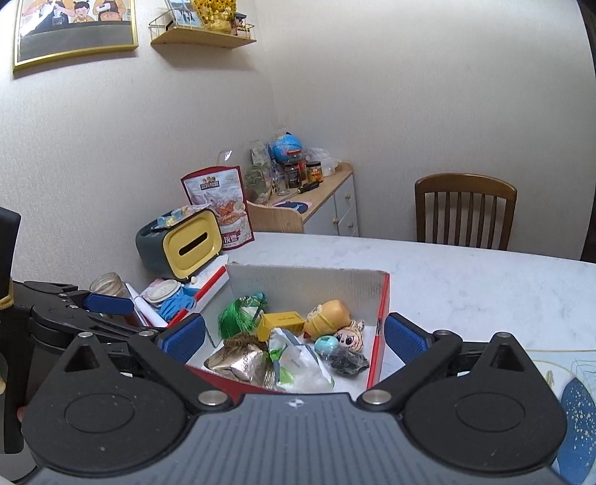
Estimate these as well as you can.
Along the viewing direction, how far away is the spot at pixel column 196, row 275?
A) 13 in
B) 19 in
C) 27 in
C
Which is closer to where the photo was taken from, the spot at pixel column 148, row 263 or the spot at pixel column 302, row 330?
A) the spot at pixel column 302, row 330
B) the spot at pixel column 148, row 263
A
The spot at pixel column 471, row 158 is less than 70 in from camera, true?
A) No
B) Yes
B
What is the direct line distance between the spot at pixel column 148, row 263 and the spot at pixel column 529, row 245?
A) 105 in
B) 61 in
B
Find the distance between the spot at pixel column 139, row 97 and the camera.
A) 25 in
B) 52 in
A
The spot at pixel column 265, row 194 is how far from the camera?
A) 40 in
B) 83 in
A
